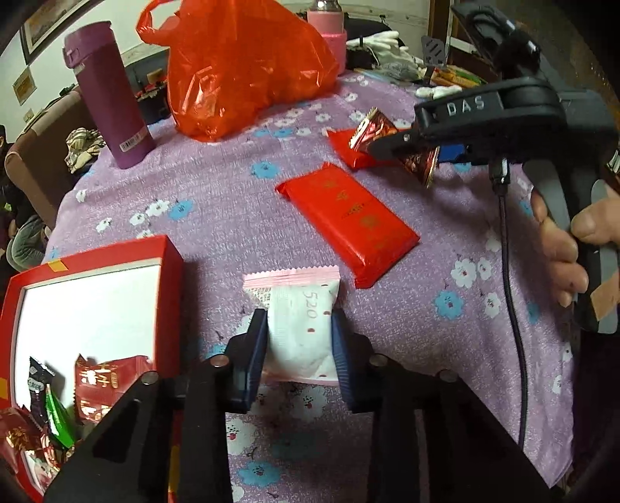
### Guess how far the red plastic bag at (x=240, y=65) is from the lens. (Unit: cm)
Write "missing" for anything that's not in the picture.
21.0 cm.

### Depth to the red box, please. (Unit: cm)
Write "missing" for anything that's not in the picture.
12.7 cm.

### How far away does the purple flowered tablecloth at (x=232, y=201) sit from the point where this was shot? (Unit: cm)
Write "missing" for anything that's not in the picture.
19.3 cm.

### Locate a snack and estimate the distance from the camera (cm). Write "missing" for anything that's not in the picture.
(x=378, y=129), 17.0 cm

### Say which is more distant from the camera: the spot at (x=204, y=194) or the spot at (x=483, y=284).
The spot at (x=204, y=194).

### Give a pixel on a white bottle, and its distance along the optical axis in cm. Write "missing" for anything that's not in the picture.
missing

